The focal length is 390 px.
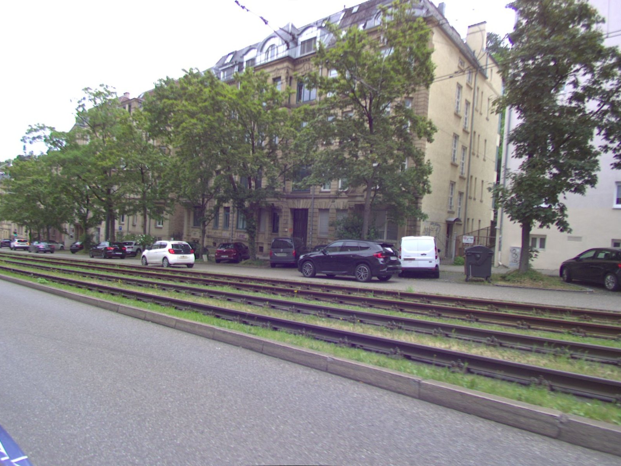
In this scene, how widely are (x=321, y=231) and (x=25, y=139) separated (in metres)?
27.6

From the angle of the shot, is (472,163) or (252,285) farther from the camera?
(472,163)

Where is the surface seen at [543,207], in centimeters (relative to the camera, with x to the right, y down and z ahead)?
(824, -88, 1407)

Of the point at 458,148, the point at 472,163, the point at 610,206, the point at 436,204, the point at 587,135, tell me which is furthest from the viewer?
the point at 472,163

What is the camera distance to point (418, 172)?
71.5 feet

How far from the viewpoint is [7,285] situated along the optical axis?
10.6 m

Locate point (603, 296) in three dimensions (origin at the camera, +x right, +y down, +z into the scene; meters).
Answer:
(8.28, 1.76, 11.30)

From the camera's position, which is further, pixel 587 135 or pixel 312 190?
pixel 312 190

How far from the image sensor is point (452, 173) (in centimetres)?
2784

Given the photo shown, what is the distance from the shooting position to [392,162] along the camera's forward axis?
2034cm

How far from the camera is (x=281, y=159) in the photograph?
26.8 meters

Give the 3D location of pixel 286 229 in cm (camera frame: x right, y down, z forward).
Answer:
(-197, -26, 3090)

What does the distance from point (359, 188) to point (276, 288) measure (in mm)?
16402

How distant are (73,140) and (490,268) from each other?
119ft

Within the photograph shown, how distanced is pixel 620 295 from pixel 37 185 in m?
56.9

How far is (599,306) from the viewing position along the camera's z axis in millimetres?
9161

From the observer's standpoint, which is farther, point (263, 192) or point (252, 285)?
point (263, 192)

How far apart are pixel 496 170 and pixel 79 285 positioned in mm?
35960

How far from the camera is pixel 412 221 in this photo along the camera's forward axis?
2406cm

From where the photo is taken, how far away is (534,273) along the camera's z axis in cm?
1455

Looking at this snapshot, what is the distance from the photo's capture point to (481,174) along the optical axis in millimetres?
32927

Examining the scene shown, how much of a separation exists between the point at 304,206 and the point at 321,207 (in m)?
1.60

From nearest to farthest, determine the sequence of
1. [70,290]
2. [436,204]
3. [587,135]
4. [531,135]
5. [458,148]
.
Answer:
[70,290]
[531,135]
[587,135]
[436,204]
[458,148]
